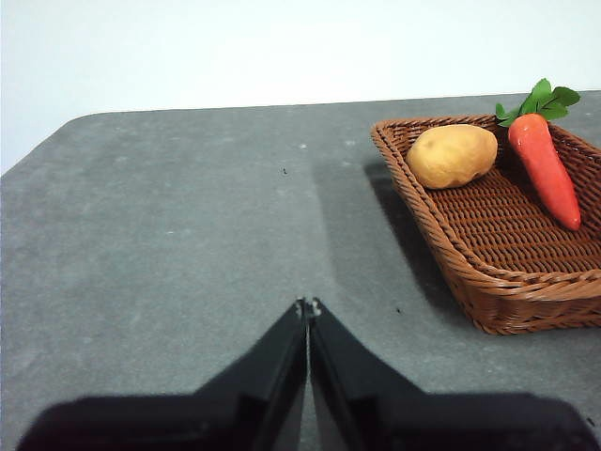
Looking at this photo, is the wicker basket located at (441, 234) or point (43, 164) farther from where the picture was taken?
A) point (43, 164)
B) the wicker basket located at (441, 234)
A)
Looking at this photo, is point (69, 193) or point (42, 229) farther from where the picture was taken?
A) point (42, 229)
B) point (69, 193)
B)
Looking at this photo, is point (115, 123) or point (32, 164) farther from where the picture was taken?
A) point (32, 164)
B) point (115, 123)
B)
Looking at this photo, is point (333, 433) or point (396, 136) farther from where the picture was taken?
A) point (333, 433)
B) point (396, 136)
B)
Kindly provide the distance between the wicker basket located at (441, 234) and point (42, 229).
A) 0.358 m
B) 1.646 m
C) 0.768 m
A)
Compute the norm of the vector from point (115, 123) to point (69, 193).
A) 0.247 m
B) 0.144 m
A)
